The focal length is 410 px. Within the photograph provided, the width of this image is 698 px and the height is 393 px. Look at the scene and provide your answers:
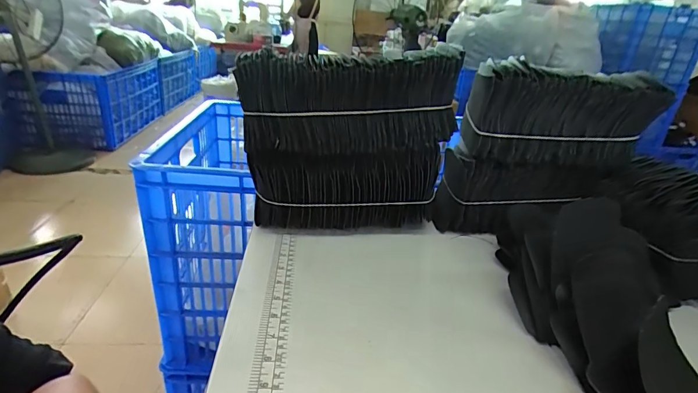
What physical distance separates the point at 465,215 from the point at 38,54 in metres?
2.687

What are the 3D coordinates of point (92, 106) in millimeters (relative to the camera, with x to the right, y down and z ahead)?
(-1524, -533, 2405)

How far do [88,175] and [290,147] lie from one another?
2.248 m

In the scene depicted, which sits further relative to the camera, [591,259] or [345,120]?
[345,120]

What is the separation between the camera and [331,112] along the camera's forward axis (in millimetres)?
435

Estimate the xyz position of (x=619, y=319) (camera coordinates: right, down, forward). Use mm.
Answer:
(224, 102, 336)

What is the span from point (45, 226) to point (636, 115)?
2619 millimetres

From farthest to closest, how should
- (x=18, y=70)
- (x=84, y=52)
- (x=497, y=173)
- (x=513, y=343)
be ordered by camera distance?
(x=84, y=52) > (x=18, y=70) > (x=497, y=173) > (x=513, y=343)

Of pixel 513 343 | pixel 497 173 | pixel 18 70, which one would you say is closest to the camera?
pixel 513 343

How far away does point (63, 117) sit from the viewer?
2.372 meters

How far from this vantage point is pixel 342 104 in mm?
429

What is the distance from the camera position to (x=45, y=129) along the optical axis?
91.01 inches

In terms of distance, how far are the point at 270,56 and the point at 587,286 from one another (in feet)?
1.190

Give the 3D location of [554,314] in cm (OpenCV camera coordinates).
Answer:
(18.1, 10.4, 35.8)

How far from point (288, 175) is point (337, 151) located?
6.4cm

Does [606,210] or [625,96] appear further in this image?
[625,96]

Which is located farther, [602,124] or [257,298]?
[602,124]

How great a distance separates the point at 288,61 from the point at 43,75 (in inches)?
98.70

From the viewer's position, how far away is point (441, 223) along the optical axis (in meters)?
0.542

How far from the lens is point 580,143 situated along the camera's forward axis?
0.471 metres

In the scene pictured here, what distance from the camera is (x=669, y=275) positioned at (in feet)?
1.366

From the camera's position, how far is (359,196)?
497mm

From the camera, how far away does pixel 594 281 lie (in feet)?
1.146
